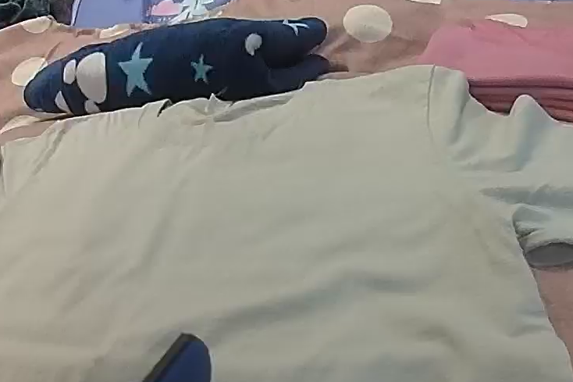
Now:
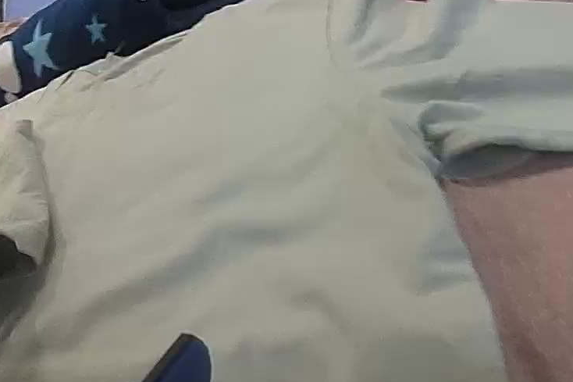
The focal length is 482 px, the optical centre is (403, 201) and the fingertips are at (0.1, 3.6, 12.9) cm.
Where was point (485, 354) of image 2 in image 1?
[562, 373]
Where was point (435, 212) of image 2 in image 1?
[526, 285]
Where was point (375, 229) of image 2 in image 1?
[480, 291]
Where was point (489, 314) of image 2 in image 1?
[564, 349]
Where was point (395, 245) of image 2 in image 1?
[495, 303]
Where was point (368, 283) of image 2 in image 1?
[476, 326]
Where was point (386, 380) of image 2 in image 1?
out of view
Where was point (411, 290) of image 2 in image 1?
[505, 333]
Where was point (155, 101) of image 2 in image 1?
[270, 154]
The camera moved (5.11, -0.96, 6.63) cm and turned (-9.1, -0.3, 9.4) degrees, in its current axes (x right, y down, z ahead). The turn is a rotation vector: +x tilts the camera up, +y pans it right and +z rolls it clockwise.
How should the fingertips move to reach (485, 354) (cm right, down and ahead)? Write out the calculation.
In image 1: (562, 373)
Lens distortion: too large to triangulate
Depth ≈ 12.0 cm
Right of the camera ≈ 2.1 cm
Down from the camera ≈ 4.0 cm
From the fingertips = (right, down, depth) − fingertips = (2.1, 4.0, 12.0) − (0.1, 3.6, 12.9) = (2.0, 0.4, -0.9) cm
Would the fingertips close on that exact spot? maybe
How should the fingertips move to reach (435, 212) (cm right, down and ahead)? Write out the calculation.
In image 1: (526, 285)
Lens distortion: small
With the camera's turn undone = (526, 285) rotated by (9.1, 0.3, -9.4) degrees = (533, 187)
Shift in x = 533 − 435 = 98 px
Pixels from centre = 533 − 403 = 130 px
Depth = (focal length × move right − pixels from centre × move ahead) ÷ shift = (482 × 5.11 − 130 × 6.63) ÷ 98 = (2463.02 − 861.9) ÷ 98 = 1601.12 ÷ 98 = 16.3 cm
Right of the camera = (x − centre x) × depth ÷ focal length = (435 − 403) × 16.3 ÷ 482 = 1.1 cm
Down from the camera = (y − centre y) × depth ÷ focal length = (212 − 201) × 16.3 ÷ 482 = 0.4 cm
From the fingertips = (right, down, depth) − fingertips = (1.1, 0.4, 16.3) − (0.1, 3.6, 12.9) = (1.0, -3.2, 3.4) cm
Would the fingertips close on that exact spot? no
